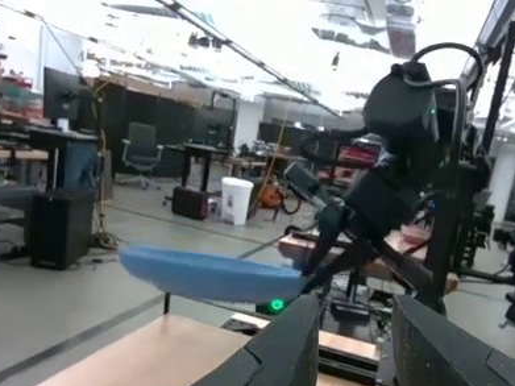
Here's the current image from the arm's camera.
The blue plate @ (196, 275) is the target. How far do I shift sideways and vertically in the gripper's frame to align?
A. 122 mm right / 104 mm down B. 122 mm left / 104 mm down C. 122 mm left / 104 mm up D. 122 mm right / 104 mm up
B. 122 mm left / 104 mm down
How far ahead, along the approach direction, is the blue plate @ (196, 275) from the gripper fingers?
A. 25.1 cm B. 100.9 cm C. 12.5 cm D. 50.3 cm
A. 25.1 cm
